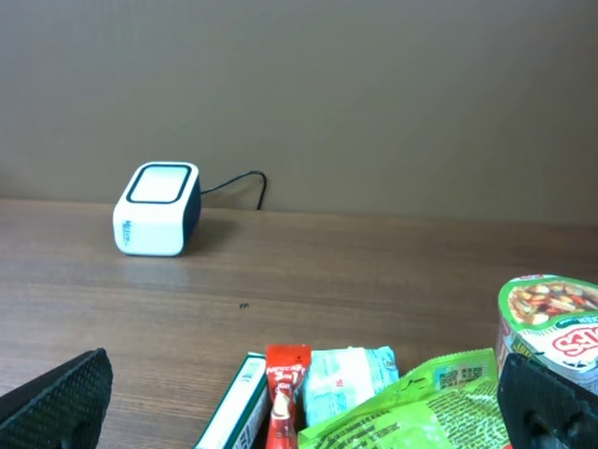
In the plane at right angles to the fingers, the tool must move to align with the pale green packet near <435, 410> by 7.5 centimeters to the right and 12.3 centimeters down.
The pale green packet near <435, 410> lies at roughly 23.2 centimeters from the camera.
